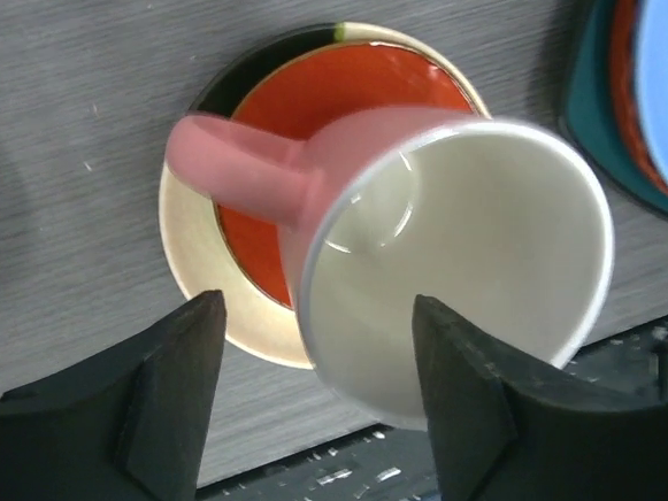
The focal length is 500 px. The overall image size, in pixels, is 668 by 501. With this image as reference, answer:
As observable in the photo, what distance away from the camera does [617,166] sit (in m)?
0.236

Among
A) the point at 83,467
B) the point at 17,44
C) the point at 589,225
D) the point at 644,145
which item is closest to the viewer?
the point at 83,467

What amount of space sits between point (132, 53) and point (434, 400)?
0.167m

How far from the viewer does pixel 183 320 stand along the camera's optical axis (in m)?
0.119

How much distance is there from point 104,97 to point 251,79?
6.0 centimetres

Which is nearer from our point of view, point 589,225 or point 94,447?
point 94,447

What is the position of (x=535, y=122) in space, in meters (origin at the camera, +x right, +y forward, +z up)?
(0.097, 0.240, 0.062)

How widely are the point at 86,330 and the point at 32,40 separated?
0.121 m

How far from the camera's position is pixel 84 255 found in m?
0.210

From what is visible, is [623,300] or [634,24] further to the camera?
[623,300]

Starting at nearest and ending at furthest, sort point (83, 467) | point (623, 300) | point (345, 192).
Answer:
point (83, 467) < point (345, 192) < point (623, 300)

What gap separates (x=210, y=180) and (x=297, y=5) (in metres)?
0.120

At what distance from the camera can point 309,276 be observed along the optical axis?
4.31 inches

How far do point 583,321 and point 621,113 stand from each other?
0.128 metres

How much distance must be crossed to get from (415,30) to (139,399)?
0.622ft

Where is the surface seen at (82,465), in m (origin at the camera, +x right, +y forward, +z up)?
(-0.033, 0.065, -0.029)

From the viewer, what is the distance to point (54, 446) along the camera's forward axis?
0.191 ft

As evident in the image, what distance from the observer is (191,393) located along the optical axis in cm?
11.7

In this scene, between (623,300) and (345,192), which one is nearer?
(345,192)

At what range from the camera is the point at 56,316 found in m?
0.216

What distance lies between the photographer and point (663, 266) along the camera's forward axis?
0.955ft

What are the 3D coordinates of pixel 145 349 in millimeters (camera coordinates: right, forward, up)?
(-38, 99, -20)

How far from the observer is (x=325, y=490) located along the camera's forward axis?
0.284m
